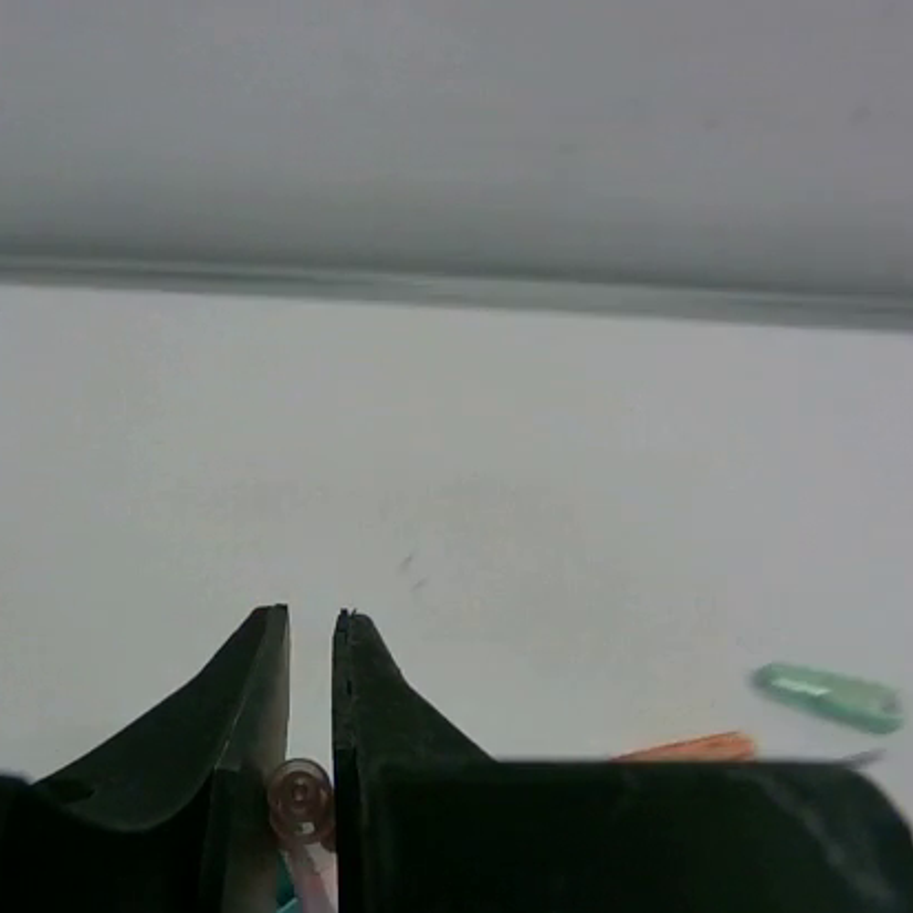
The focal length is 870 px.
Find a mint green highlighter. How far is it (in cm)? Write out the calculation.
Pixel: (861, 704)
Opposite edges: (752, 677), (902, 714)
Size in pixels = sqrt((902 - 752)^2 + (714 - 677)^2) = 154 px
True size ≈ 8.8 cm
Distance from the camera = focal length * true size / size in pixels = 870 * 8.8 / 154 = 49.7 cm
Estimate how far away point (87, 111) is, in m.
0.57
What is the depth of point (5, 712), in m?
0.46
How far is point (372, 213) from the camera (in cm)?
65.2
